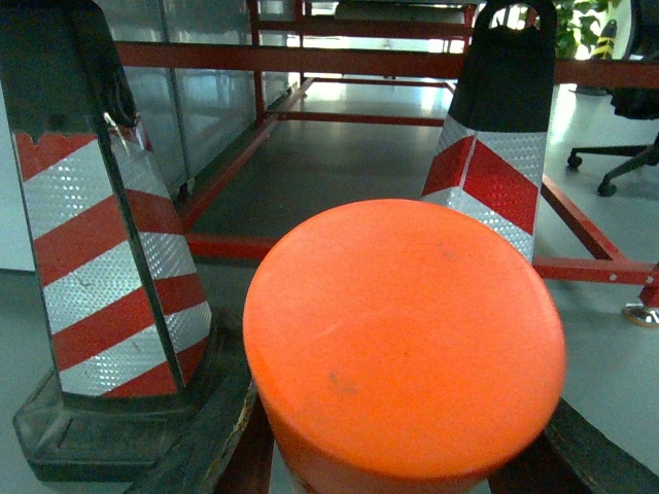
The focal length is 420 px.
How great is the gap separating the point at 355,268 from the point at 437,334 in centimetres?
1.5

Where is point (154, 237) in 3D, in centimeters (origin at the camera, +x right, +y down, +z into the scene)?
(-25.5, -2.8, 58.5)

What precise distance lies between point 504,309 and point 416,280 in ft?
0.047

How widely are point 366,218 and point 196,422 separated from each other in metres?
0.044

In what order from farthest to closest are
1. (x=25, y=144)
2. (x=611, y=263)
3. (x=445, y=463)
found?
(x=611, y=263) → (x=25, y=144) → (x=445, y=463)

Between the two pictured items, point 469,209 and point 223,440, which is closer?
point 223,440

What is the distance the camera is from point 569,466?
0.204 feet

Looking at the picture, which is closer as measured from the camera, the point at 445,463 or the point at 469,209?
the point at 445,463

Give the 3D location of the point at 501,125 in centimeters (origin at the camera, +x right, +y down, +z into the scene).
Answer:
(20.3, -16.2, 50.8)

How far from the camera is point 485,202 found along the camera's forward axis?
54.4 centimetres

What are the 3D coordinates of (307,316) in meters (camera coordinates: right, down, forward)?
(-0.004, 0.009, 0.062)

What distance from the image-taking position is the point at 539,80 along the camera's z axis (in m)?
0.492

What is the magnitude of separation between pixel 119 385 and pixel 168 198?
0.974 feet

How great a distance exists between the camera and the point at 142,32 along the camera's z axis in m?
1.088

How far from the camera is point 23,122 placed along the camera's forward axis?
471mm

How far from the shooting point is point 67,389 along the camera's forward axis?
0.639 meters

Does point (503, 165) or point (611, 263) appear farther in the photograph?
point (611, 263)

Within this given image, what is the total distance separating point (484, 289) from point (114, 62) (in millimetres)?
586

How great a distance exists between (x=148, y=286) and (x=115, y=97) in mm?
247

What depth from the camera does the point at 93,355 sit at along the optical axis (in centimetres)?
61.0

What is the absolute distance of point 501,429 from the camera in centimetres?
5.9

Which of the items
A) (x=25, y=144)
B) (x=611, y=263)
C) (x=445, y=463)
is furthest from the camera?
(x=611, y=263)

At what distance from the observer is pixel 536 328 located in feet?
0.207
